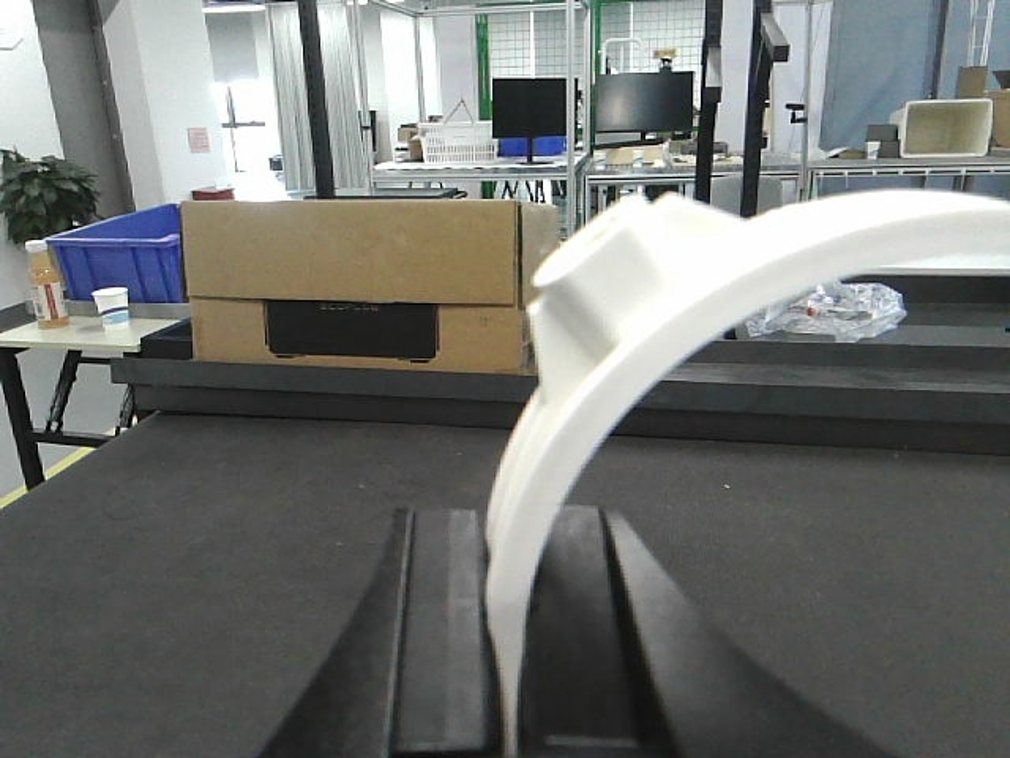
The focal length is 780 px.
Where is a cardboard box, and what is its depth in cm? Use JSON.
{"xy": [310, 283], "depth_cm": 101.7}
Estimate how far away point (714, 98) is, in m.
1.520
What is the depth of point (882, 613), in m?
0.631
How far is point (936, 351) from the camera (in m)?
1.043
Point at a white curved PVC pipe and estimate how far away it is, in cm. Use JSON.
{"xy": [657, 277], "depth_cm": 8.5}
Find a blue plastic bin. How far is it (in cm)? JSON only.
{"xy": [131, 251], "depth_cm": 168.1}
